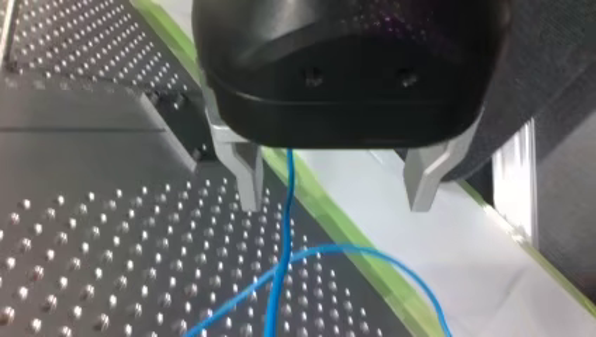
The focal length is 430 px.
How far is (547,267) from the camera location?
70.5 cm

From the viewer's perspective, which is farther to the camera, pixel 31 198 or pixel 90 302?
pixel 31 198

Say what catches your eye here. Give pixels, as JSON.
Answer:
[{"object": "cable", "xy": [286, 232]}]

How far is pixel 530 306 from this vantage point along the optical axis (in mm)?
556

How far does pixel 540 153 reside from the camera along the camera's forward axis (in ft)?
2.773

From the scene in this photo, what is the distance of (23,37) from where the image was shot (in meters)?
0.383

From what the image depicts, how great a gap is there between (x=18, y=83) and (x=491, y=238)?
63.1cm

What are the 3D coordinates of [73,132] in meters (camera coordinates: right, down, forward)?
(-0.177, -0.038, 0.331)

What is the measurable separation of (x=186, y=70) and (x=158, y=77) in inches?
2.03

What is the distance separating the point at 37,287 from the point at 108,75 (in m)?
0.244

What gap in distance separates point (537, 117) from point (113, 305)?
2.804 ft

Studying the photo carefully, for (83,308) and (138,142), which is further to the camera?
(138,142)

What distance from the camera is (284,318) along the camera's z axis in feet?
1.002

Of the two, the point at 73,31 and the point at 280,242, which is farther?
the point at 73,31

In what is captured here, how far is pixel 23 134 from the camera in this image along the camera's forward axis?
30.3 centimetres

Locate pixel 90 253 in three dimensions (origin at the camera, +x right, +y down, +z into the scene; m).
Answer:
(-0.130, 0.044, 0.262)

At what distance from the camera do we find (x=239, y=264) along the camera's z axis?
320 millimetres

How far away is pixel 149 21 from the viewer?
546 mm
